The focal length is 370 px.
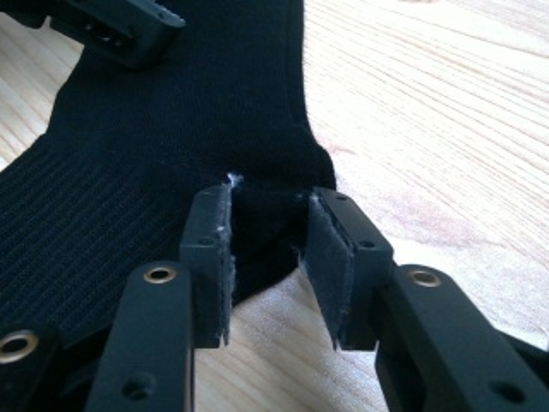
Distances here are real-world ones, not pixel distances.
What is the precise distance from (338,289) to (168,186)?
55 millimetres

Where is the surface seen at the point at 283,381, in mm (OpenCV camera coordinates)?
(2, 46, 97)

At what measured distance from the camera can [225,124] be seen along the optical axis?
131 mm

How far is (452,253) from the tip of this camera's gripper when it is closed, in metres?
0.055

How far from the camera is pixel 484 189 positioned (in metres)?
0.128

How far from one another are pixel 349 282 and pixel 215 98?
0.297 feet

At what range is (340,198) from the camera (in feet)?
0.303

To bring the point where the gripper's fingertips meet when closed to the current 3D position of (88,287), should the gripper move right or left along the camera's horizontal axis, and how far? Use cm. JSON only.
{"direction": "left", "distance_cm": 4.5}

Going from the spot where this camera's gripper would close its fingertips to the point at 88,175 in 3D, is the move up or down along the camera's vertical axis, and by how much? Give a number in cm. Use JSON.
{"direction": "up", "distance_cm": 1.8}

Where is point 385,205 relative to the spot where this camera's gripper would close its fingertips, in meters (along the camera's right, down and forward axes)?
(0.037, -0.009, 0.010)

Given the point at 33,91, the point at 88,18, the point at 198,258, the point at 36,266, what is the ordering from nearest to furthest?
the point at 198,258, the point at 36,266, the point at 88,18, the point at 33,91

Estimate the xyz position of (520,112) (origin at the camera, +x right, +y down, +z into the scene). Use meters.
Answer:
(0.089, -0.034, 0.144)

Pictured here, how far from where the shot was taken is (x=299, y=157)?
0.109 m

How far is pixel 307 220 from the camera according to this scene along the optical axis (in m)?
0.098

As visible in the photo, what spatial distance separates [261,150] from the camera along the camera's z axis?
0.111 metres

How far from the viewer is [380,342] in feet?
0.238

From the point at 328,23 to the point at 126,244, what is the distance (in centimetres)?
12.8

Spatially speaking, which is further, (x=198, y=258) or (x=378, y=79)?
(x=378, y=79)

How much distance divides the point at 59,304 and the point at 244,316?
4.8cm

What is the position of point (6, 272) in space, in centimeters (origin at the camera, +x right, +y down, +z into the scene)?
(-7.0, 1.7, 9.1)

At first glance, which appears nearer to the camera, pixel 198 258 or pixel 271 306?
pixel 198 258

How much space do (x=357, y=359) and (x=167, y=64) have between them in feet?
0.403

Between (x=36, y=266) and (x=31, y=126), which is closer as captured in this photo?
(x=36, y=266)

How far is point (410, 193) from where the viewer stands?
125mm

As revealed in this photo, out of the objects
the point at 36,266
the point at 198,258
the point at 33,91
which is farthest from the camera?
the point at 33,91

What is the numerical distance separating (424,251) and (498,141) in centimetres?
5.3

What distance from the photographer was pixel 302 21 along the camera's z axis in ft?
0.529
